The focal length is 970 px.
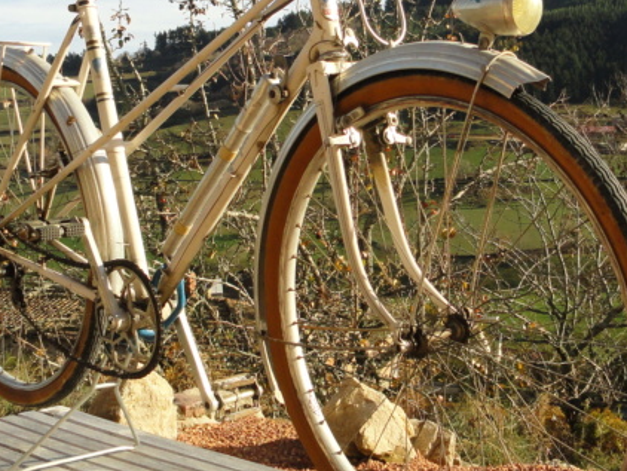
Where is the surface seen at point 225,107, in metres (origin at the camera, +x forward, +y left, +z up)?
(7.04, 0.63, 0.93)

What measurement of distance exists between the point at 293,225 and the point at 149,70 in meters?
5.56

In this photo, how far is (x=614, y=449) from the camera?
506 centimetres

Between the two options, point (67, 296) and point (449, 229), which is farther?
point (67, 296)

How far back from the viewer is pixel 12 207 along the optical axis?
9.98ft

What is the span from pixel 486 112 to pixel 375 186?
38 centimetres

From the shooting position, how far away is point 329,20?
194 cm

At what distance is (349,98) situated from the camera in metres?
1.85

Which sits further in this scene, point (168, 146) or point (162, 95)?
point (168, 146)

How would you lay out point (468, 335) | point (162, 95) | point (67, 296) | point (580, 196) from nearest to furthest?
1. point (580, 196)
2. point (468, 335)
3. point (162, 95)
4. point (67, 296)

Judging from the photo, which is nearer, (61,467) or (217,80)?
(61,467)

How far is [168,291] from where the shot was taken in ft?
8.25

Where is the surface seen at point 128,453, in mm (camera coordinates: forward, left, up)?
(2925, 544, -644)

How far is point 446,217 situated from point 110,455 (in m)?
1.52

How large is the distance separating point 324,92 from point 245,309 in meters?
4.43

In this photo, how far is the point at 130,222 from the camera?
2.66 meters

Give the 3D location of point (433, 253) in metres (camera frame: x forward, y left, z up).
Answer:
(1.91, -0.24, -0.03)

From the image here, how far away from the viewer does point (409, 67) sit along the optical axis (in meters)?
1.72

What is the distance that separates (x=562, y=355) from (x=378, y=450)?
1.39m

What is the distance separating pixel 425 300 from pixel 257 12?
2.40ft

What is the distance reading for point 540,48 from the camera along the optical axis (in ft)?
50.8

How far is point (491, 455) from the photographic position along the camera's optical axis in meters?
4.14

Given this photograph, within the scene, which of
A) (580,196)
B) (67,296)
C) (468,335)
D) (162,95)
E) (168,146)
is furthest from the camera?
(168,146)
